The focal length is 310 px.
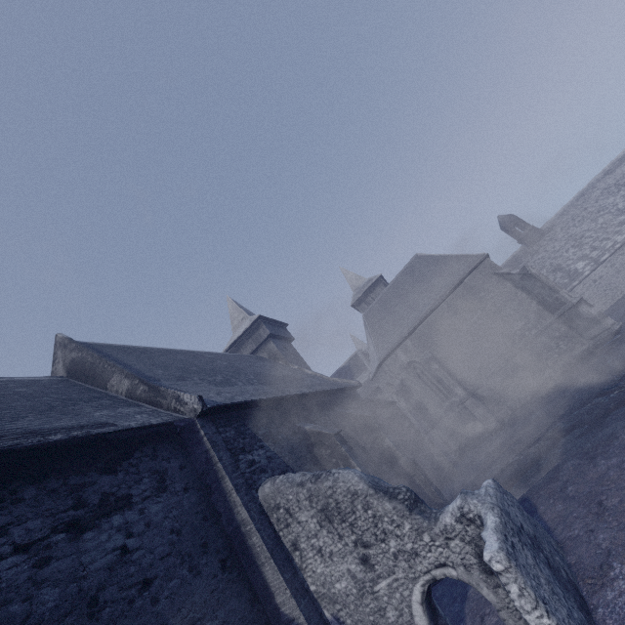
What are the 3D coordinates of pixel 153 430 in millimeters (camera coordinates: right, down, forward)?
(-3906, 2896, 7691)

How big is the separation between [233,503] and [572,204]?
137ft

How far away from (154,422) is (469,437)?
19097 mm

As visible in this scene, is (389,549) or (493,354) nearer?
(389,549)

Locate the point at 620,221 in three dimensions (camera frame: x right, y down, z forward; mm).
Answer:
(26590, -7880, 26969)

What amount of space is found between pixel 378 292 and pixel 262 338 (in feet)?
47.1

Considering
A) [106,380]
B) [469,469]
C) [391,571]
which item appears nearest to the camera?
[391,571]

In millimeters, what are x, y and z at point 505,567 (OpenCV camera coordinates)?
(2463, 3261, 3990)

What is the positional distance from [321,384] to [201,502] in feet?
34.3

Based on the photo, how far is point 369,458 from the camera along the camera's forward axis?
1370 centimetres

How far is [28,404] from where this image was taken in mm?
7246

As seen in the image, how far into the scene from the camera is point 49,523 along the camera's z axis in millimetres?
4961

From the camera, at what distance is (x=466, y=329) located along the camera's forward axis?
20125 mm

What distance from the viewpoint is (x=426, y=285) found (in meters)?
22.8

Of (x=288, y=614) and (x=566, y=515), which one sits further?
(x=566, y=515)

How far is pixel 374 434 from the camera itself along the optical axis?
14.2 metres

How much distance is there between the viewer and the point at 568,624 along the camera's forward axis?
3732mm

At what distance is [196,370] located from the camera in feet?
42.4

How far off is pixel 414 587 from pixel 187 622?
4021 mm

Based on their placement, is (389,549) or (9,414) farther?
(9,414)

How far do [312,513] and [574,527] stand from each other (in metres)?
5.38

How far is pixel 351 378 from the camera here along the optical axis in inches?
1212

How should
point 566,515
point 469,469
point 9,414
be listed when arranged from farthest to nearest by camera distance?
point 469,469 > point 566,515 > point 9,414
